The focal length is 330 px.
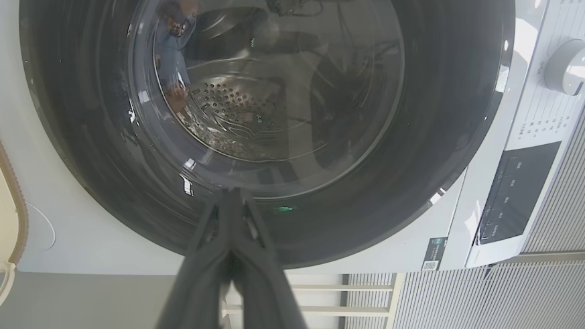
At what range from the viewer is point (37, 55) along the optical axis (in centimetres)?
32.1

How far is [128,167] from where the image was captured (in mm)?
387

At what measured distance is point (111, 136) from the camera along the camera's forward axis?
36.8 centimetres

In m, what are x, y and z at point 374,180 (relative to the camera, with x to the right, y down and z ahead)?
(0.098, 0.020, 0.423)

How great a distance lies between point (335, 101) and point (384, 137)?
2.82 inches

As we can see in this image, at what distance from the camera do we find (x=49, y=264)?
0.48 m

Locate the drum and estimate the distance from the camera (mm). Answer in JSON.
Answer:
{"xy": [240, 106], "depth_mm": 421}

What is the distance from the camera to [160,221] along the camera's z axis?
0.42m

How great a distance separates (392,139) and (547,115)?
0.23 m

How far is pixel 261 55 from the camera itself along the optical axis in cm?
39.4

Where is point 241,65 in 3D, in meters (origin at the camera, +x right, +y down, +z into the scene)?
(-0.063, -0.122, 0.398)

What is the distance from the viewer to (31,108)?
36.6 centimetres

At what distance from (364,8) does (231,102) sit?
18.7 cm

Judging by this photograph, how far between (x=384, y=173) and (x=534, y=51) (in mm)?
233

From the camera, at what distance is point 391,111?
0.40 meters
